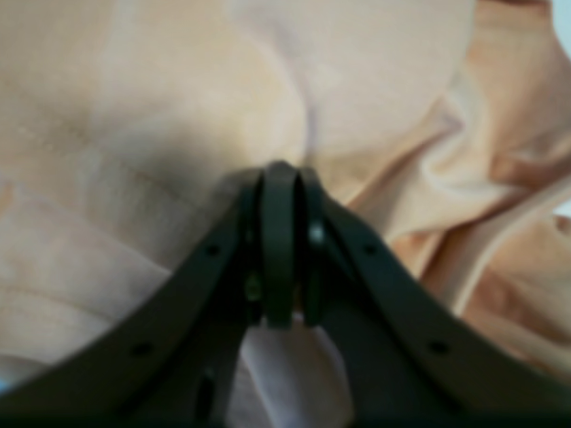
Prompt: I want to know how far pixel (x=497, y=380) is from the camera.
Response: 5.2 cm

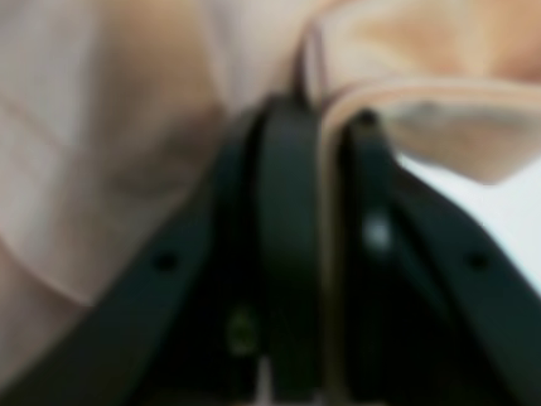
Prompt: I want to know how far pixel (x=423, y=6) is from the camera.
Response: 12.9 cm

